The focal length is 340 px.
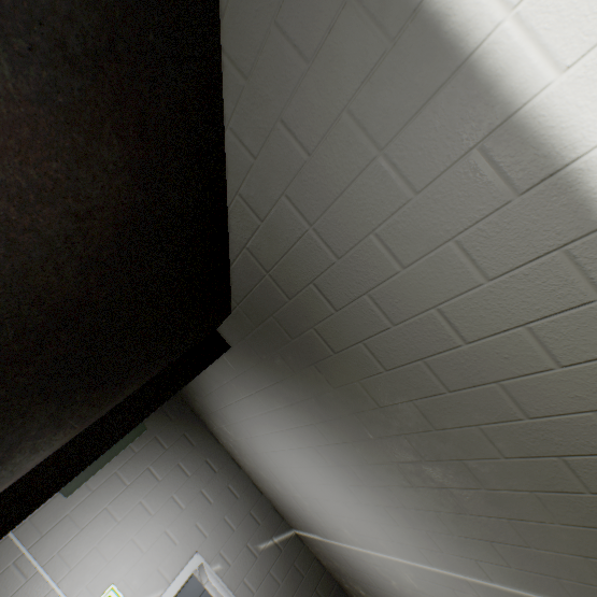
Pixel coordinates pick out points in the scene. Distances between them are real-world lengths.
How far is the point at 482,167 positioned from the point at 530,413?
0.84 meters

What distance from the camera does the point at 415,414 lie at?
152cm

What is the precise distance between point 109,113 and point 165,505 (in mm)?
3234

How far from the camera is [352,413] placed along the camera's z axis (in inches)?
71.4

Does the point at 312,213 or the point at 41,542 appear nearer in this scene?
the point at 312,213

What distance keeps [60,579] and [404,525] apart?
2.56 m

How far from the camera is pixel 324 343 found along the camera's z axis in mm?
1650

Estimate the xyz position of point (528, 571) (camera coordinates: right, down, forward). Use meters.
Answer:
(1.07, 1.26, 1.61)

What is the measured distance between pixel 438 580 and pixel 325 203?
96.7 inches

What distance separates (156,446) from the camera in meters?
3.24

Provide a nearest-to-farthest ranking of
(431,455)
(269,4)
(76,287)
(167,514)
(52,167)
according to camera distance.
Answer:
1. (52,167)
2. (269,4)
3. (76,287)
4. (431,455)
5. (167,514)

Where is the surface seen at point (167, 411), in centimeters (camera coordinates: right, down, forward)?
(-128, 110, 340)

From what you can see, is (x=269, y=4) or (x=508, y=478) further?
(x=508, y=478)

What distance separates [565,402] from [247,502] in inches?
126

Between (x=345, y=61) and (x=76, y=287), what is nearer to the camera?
(x=345, y=61)

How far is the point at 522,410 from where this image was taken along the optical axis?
1.18m

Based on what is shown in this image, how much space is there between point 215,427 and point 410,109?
3218 mm

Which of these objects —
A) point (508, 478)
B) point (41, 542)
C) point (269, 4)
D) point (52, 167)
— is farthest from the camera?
point (41, 542)

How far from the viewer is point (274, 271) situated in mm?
1595

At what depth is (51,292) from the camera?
1087 mm

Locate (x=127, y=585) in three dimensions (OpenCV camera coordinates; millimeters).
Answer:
(-1349, 2267, 2771)

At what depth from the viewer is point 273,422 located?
2.47 metres

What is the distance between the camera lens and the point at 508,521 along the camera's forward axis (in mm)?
1511
